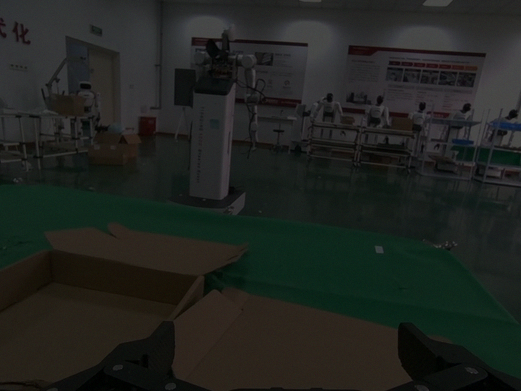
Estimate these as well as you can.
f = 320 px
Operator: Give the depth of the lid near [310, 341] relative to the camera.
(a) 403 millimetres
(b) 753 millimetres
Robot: (a) 403 millimetres
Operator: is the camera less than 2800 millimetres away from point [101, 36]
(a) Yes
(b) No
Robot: (b) No
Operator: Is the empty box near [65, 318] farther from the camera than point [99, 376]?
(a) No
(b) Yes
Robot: (b) Yes
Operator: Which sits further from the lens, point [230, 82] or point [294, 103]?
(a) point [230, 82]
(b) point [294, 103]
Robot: (b) point [294, 103]
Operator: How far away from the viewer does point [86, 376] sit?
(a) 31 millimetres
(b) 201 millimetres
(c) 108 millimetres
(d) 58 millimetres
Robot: (c) 108 millimetres
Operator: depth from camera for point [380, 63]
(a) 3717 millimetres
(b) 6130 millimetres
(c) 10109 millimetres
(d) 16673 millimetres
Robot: (b) 6130 millimetres
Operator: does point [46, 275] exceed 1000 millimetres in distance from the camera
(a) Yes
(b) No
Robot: (b) No
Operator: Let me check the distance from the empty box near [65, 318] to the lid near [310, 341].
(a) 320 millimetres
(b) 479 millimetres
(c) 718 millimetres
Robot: (a) 320 millimetres
